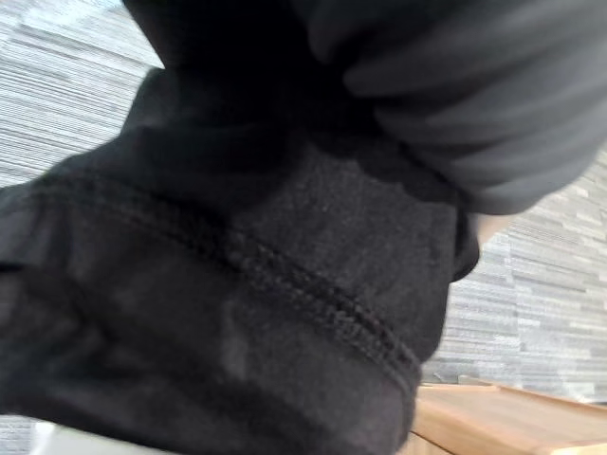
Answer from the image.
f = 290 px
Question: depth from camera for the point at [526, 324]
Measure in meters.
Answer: Roughly 0.903 m.

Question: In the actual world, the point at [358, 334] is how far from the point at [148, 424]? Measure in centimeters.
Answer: Around 4.2 cm.

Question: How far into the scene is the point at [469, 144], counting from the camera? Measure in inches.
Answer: 2.4 in.

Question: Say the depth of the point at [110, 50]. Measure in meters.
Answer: 0.608 m.

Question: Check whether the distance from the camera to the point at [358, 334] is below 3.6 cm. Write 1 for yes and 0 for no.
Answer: 0

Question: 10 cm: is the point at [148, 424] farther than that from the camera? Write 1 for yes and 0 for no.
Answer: 0

